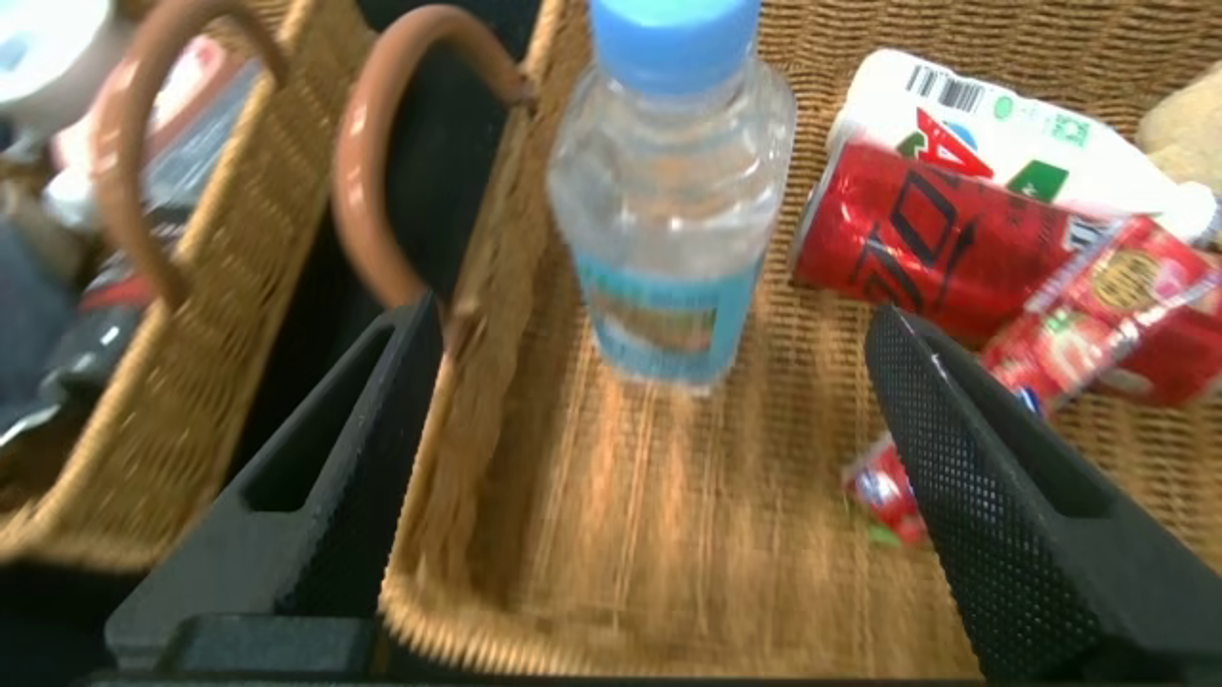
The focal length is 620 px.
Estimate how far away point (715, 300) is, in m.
0.17
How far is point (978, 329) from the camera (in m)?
0.23
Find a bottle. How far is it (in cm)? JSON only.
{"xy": [669, 170], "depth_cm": 13.5}
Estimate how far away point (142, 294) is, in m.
0.24
